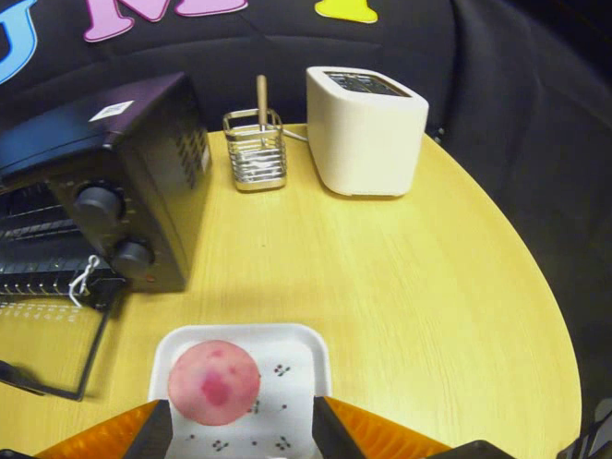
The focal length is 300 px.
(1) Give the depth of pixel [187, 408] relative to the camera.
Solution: ~19.1 cm
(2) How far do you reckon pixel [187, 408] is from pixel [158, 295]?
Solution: ~14.0 cm
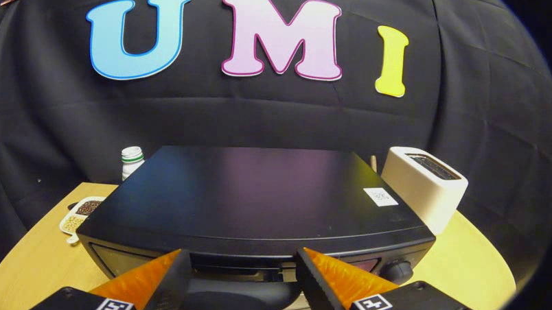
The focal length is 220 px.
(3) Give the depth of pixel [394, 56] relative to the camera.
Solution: ~68.3 cm
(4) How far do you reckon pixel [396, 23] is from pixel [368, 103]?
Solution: ~42.2 cm
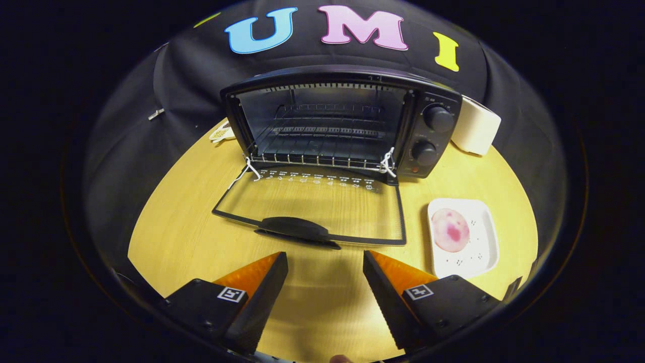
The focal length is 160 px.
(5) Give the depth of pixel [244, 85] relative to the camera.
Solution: ~15.0 cm
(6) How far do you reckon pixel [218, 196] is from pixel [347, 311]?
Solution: ~29.9 cm
